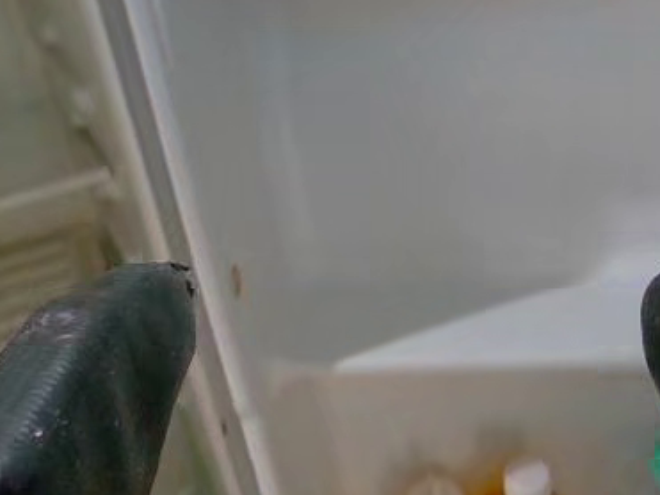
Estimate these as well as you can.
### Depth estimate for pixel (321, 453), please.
Its depth is about 44.3cm.

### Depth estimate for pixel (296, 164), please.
Its depth is about 35.4cm.

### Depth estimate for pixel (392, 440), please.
Its depth is about 46.9cm.

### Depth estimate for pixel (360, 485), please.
Its depth is about 49.4cm.

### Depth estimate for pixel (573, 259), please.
Its depth is about 36.9cm.

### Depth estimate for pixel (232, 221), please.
Its depth is about 31.5cm.

